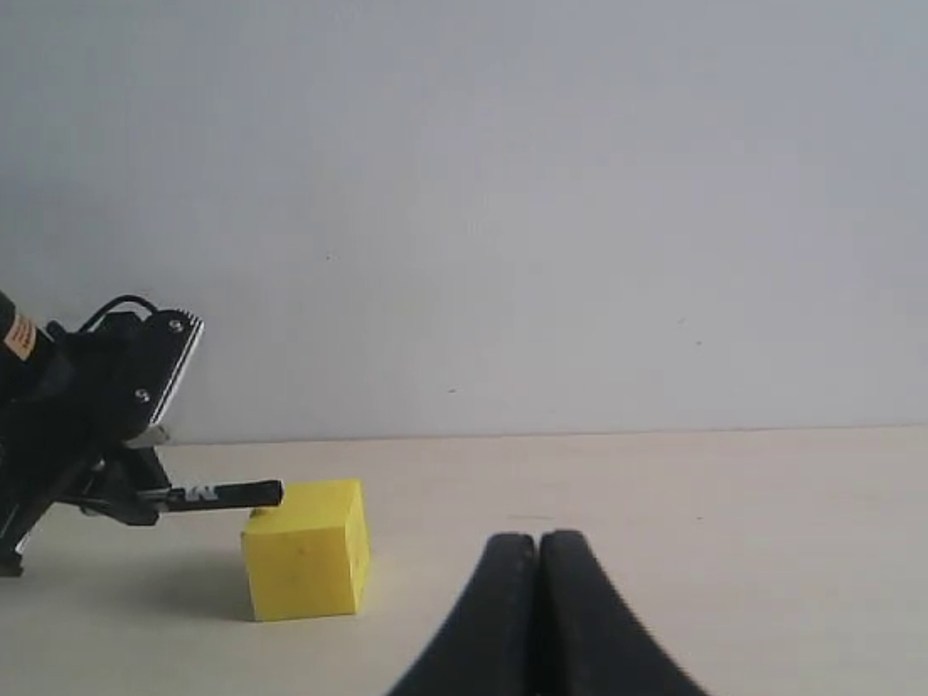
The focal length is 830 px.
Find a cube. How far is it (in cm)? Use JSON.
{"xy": [305, 550], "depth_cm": 45.0}
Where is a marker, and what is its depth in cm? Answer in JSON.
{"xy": [218, 494], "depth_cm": 45.6}
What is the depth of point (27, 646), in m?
0.447
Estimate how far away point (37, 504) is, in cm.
41.8
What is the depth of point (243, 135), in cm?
63.6
